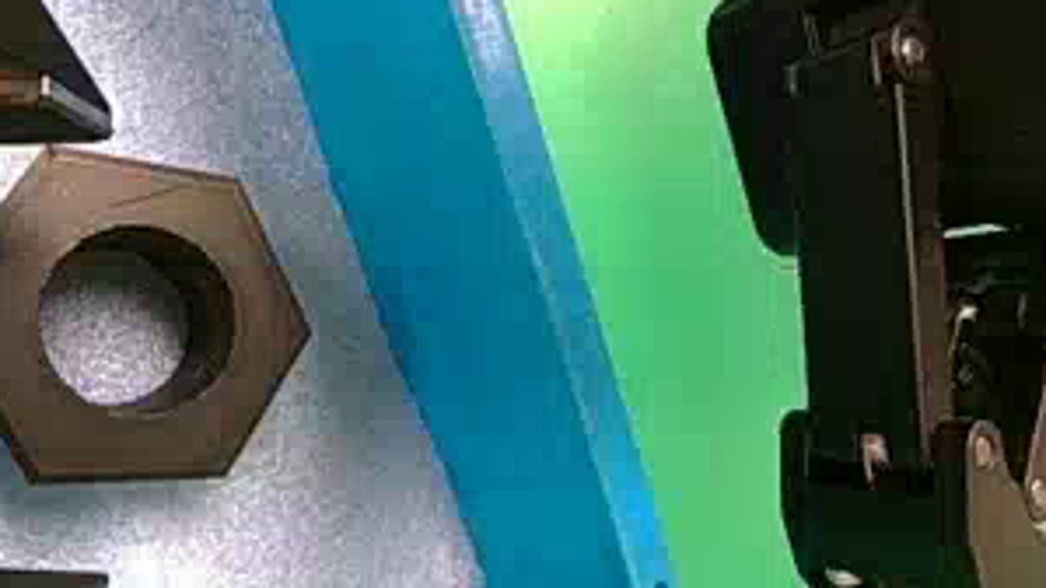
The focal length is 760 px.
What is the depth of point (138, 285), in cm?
23.9
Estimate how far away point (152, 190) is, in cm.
20.5
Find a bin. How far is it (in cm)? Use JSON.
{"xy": [526, 281], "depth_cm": 23.5}
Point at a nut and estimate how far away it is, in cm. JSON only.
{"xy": [253, 327], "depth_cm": 22.0}
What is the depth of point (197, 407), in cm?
21.0
